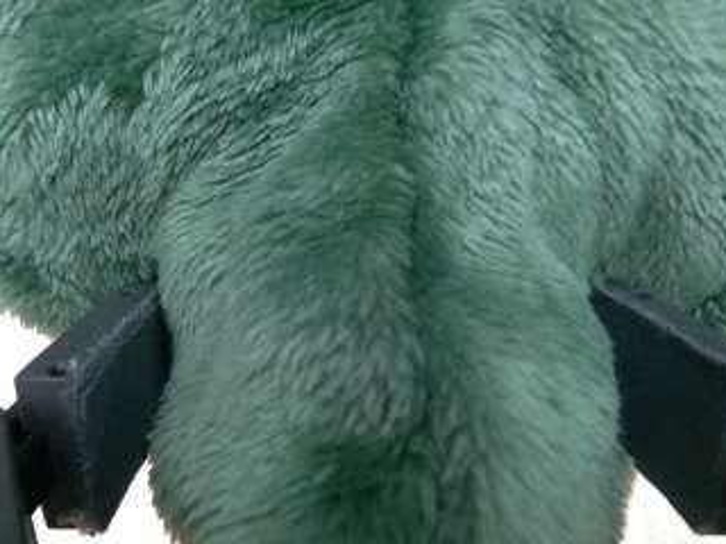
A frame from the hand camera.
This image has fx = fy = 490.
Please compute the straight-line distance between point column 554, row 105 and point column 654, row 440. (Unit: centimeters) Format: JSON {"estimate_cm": 5.6}
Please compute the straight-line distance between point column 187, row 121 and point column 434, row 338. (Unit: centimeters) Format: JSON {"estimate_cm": 5.4}
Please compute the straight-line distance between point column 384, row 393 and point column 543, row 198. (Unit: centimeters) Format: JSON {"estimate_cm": 4.3}
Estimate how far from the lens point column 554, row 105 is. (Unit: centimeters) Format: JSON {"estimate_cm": 8.3}
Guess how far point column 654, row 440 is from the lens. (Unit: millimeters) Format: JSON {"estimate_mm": 80}
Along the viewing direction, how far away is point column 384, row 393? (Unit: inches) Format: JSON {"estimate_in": 2.5}
